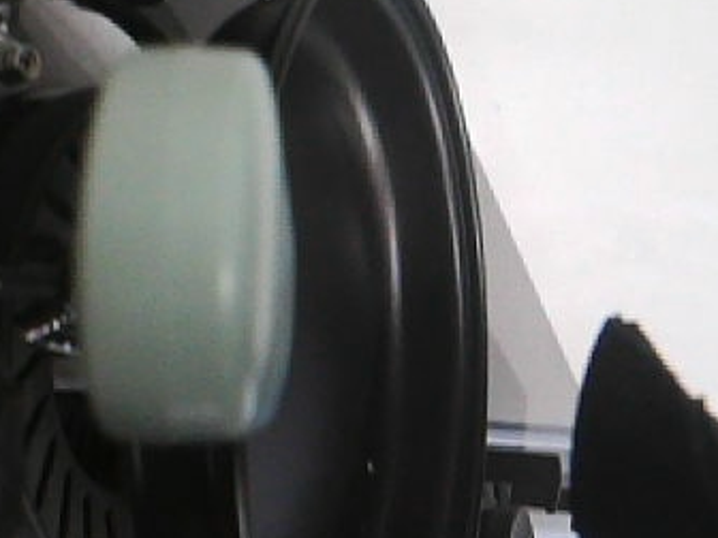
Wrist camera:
3D distance between point (298, 191) and point (701, 33) = 36 centimetres
depth margin point (667, 287) over point (270, 466) = 60 centimetres
estimated depth of point (701, 33) = 53 centimetres
